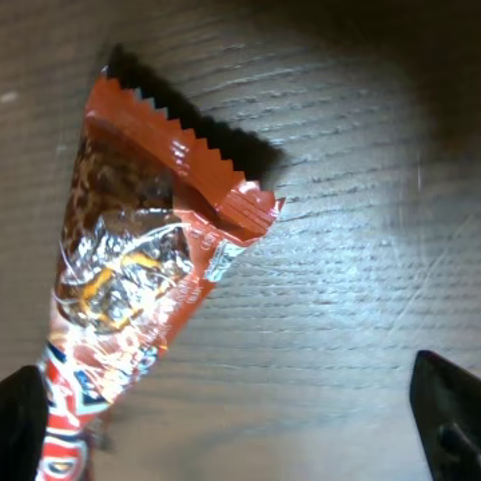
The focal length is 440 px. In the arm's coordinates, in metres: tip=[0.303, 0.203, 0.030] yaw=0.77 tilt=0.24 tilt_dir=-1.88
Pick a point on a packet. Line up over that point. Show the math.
Packet: pixel (167, 213)
Spot straight below the gripper: (248, 285)
Gap right in the picture: about -0.017 m
Gap up in the picture: about 0.033 m
Picture right, in the arm's axes = (cos(yaw), sin(yaw)) = (cos(0.77), sin(0.77)) = (0.718, 0.696)
Picture up, in the arm's axes = (-sin(yaw), cos(yaw)) = (-0.696, 0.718)
Move = gap right * picture right + gap up * picture up = -0.017 * (0.718, 0.696) + 0.033 * (-0.696, 0.718) = (-0.035, 0.012) m
Goal = tip + move = (0.303, 0.203) + (-0.035, 0.012) = (0.268, 0.215) m
Length of the move = sqrt((-0.035)^2 + 0.012^2) = 0.037 m
Lined up to begin with (within 0.02 m)? 0.037 >= 0.02, so no
